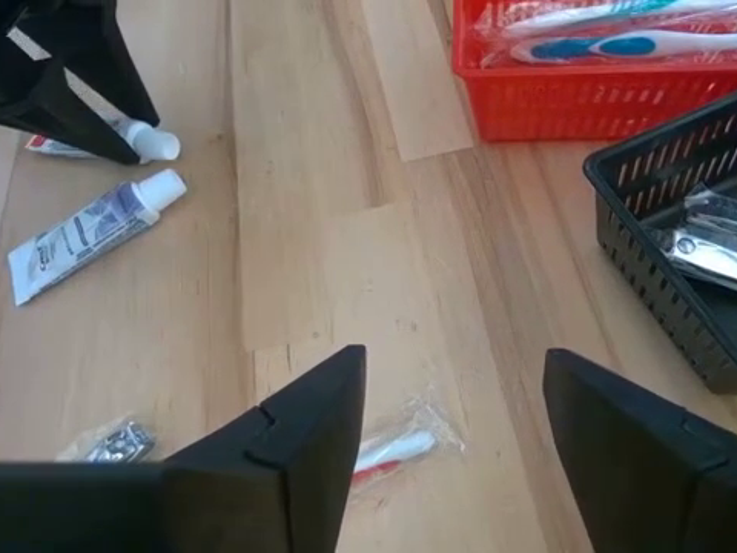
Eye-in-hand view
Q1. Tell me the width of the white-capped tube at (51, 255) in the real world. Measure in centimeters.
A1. 2.7 centimeters

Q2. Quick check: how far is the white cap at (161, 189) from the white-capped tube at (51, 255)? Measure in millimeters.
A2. 65 millimeters

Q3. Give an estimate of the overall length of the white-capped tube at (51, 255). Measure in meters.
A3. 0.101 meters

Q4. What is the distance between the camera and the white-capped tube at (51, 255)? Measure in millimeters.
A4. 256 millimeters

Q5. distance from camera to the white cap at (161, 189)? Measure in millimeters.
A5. 261 millimeters

